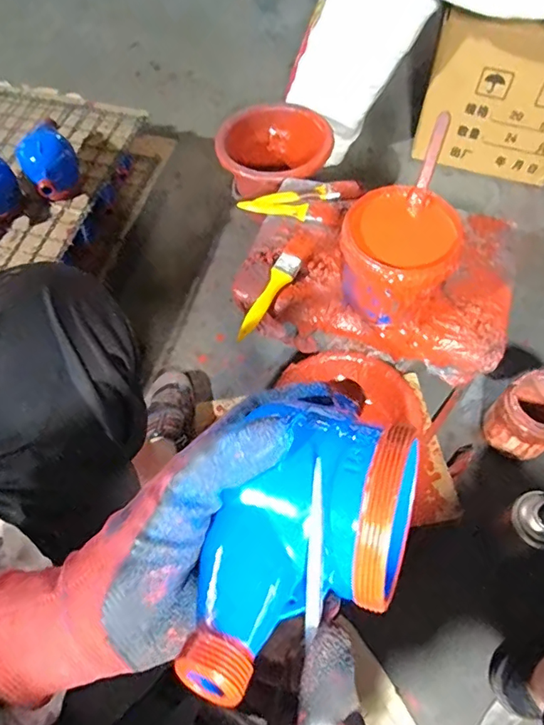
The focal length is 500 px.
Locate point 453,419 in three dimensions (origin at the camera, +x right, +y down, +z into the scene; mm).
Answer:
(297, 94, 814)

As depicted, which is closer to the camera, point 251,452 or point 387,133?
point 251,452

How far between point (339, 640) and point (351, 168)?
113.2 cm

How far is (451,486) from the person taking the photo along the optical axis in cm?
73.5

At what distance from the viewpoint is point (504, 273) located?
0.735 m

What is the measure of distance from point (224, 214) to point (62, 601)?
3.014 feet

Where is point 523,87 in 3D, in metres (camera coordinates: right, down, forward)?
(0.454, -0.497, 0.899)

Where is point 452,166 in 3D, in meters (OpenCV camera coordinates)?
(0.390, -0.423, 1.073)

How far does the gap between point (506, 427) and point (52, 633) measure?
67.6 centimetres

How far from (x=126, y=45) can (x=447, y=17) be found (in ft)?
2.749

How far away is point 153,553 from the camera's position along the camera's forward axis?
19.5 cm

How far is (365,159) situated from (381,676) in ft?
3.296

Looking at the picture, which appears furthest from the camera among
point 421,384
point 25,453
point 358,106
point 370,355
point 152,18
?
point 152,18

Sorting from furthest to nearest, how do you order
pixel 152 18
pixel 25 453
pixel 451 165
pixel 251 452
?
pixel 152 18, pixel 451 165, pixel 25 453, pixel 251 452

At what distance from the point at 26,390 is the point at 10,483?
0.066m

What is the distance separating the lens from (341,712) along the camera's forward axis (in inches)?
6.36

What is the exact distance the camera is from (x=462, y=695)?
2.079 ft

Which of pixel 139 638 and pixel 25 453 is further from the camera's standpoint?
pixel 25 453

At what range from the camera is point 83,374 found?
0.385 meters

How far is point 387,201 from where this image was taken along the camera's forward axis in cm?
63.3

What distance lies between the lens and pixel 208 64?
137.3cm

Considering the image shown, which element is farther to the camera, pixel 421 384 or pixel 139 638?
pixel 421 384

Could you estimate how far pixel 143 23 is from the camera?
4.219 feet
